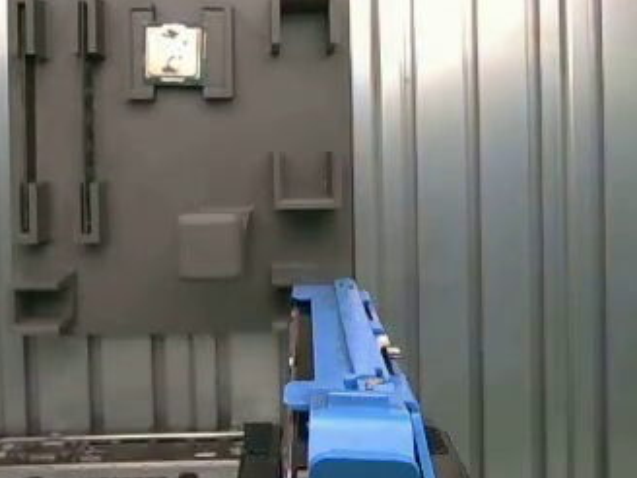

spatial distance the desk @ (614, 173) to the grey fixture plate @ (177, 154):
27 cm
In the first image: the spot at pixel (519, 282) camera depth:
49 cm
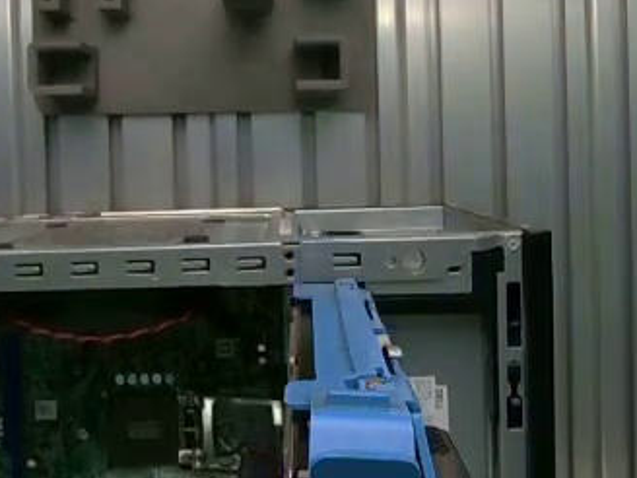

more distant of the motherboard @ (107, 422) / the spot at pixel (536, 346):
the motherboard @ (107, 422)
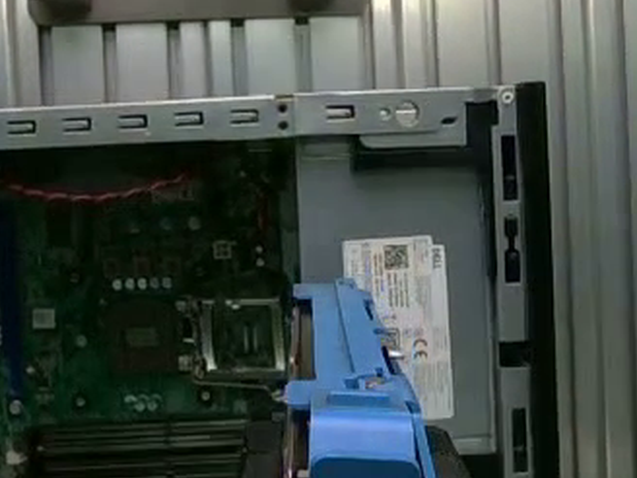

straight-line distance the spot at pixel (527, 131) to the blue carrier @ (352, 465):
22 cm
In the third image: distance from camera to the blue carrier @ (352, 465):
12 cm
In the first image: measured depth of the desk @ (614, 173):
49 cm
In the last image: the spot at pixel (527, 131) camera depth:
31 cm
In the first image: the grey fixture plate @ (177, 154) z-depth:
46 cm
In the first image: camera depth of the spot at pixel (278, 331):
48 cm
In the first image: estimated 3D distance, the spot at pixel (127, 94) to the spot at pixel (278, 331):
17 cm
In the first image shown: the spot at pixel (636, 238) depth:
49 cm
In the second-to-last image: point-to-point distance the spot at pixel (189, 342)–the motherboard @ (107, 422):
7 cm
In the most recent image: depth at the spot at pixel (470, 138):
31 cm
